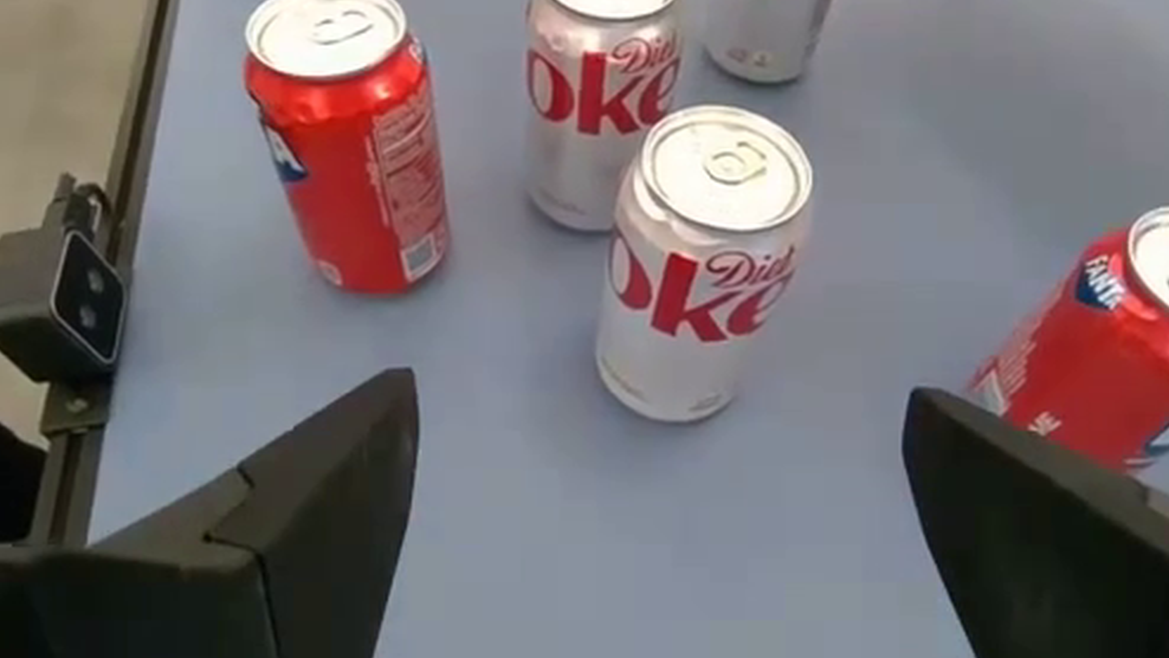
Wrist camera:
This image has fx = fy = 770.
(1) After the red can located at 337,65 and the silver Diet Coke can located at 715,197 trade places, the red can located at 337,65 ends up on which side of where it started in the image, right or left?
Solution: right
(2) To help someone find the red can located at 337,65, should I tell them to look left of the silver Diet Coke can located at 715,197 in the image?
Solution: yes
